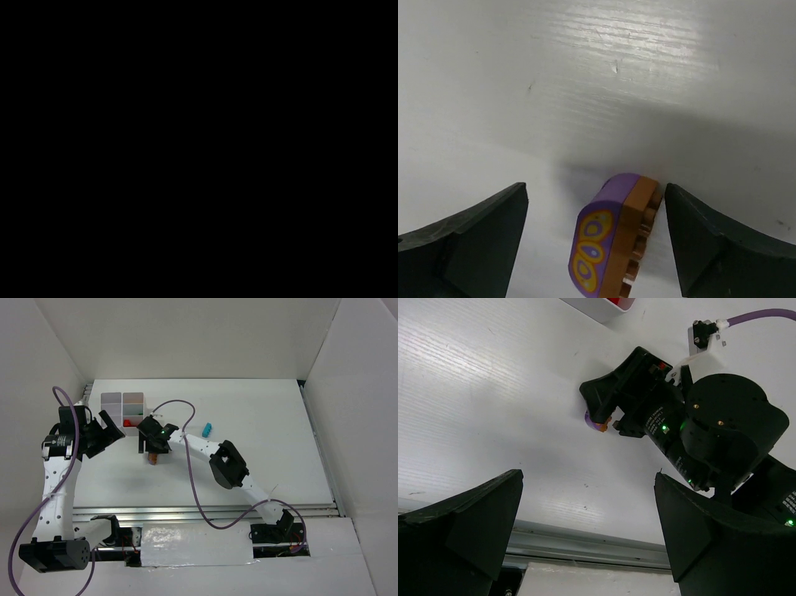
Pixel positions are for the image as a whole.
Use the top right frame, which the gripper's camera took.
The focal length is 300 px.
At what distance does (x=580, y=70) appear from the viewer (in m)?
0.147

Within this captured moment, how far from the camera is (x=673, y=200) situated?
0.433ft

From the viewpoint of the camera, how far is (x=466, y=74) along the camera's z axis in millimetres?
174

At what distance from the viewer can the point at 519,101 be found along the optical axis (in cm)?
16.6

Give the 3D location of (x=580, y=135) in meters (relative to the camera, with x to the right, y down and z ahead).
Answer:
(-0.009, -0.007, 0.158)

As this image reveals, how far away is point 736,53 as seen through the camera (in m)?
0.119

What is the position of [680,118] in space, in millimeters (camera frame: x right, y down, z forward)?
(39, -14, 136)

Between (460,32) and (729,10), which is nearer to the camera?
(729,10)

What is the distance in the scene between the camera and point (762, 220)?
13.6 centimetres

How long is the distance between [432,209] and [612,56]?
18.1 centimetres

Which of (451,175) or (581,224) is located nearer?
(581,224)

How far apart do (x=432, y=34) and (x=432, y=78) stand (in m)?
0.026

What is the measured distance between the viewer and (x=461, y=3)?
0.160 metres

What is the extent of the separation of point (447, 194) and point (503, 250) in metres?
0.118

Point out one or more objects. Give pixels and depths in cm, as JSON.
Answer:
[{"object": "purple-and-brown lego", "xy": [612, 242], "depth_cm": 13.0}]

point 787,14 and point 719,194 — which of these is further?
point 719,194

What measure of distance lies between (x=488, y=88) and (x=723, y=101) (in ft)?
0.412

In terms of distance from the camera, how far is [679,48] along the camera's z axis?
0.416 feet
